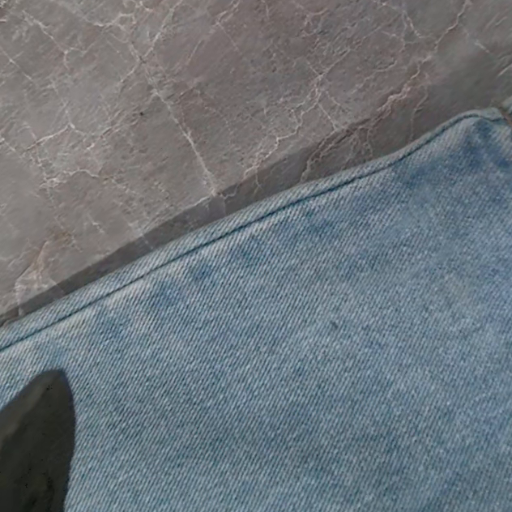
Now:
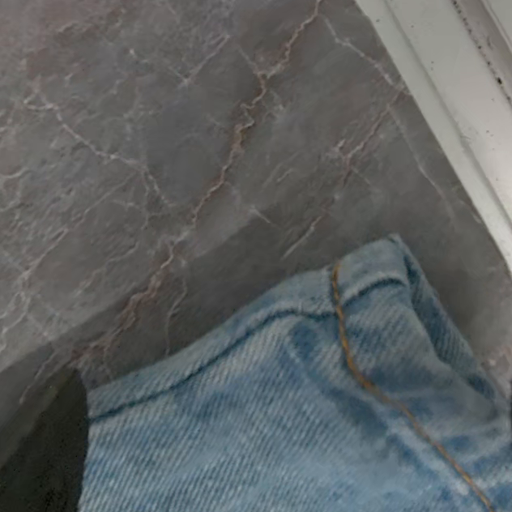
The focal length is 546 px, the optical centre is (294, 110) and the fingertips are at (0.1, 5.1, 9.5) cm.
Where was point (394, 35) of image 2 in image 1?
out of view
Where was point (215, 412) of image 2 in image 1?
[418, 183]
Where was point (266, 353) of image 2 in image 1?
[457, 141]
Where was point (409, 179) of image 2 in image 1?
out of view
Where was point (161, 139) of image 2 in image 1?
out of view
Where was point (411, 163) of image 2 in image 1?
out of view
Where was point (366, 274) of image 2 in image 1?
out of view
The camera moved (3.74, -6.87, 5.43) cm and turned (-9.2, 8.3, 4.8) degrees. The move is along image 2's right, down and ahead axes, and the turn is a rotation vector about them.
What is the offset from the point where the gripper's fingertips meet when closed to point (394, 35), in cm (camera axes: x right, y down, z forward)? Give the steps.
In image 1: out of view, so can't triangulate
Depth by eye ≈ 11.3 cm
Right of the camera = (x - centre x) · depth / focal length = (394 - 294) · 11.3 / 546 = 2.1 cm
Down from the camera = (y - centre y) · depth / focal length = (35 - 110) · 11.3 / 546 = -1.6 cm
From the fingertips = (right, down, depth) - fingertips = (2.1, -1.6, 11.3) - (0.1, 5.1, 9.5) = (2.0, -6.7, 1.8) cm
If I closed now, would that point be between the fingertips? no
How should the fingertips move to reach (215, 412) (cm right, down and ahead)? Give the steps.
In image 1: (418, 183)
Lens distortion: small
Corrected for the turn = (418, 183) rotated by (9.2, -8.3, -4.8) degrees = (338, 87)
Parallax in y = 87 - 412 = -325 px
Pixels from centre = 87 - 110 = -23 px
Depth = (focal length · move down - pixels from centre · move ahead) / parallax = (546 · (-6.87) - (-23) · 5.43) / (-325) = (-3751.02 - (-124.89)) / (-325) = -3626.13 / (-325) = 11.2 cm
Right of the camera ≈ -1.6 cm
Down from the camera ≈ 5.8 cm
From the fingertips = (right, down, depth) - fingertips = (-1.6, 5.8, 11.2) - (0.1, 5.1, 9.5) = (-1.7, 0.7, 1.7) cm
If I closed now, would that point be between the fingertips? maybe
